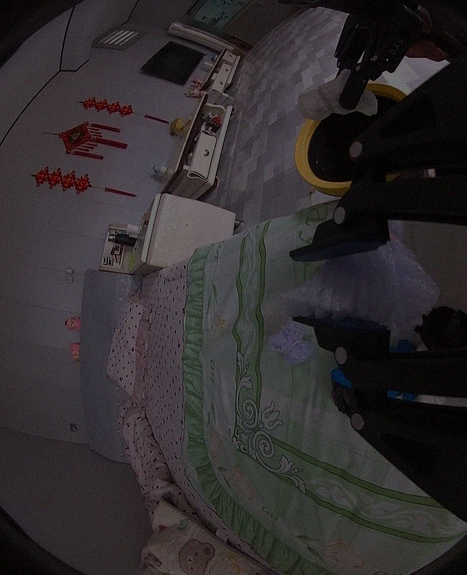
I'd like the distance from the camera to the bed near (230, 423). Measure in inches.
19.8 inches
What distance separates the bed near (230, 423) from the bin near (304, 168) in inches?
24.4 inches
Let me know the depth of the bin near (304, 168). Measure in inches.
14.5 inches
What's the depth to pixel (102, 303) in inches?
66.8 inches
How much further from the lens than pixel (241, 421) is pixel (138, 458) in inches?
26.3 inches
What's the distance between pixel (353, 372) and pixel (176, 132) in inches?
123.8 inches
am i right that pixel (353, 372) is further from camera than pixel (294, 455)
no
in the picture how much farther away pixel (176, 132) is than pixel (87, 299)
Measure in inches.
22.0 inches
